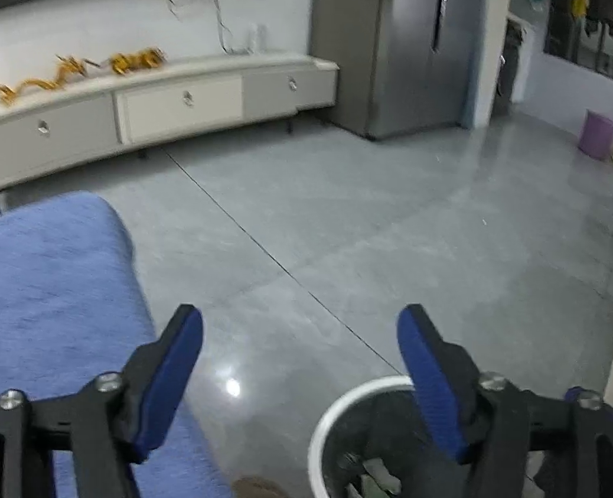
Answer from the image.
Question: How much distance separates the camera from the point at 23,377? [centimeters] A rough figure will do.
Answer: 20 centimeters.

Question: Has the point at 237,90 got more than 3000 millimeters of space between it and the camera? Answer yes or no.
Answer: no

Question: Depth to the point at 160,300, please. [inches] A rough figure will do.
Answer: The camera is 35 inches from the point at 160,300.

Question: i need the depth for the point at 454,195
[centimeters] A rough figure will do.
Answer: Close to 148 centimeters.

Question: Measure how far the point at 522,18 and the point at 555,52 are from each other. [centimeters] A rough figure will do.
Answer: About 48 centimeters, straight-line.

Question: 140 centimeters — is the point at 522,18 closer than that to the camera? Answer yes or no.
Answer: no

